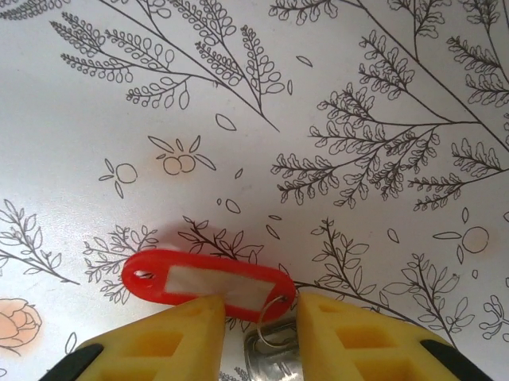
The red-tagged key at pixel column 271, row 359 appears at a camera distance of 0.099 m.
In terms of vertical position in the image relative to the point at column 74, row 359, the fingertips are further up.
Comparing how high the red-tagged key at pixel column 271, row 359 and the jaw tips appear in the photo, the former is lower.
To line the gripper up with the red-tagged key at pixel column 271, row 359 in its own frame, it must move 0.019 m down.
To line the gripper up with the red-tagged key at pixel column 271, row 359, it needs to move 0.004 m right.
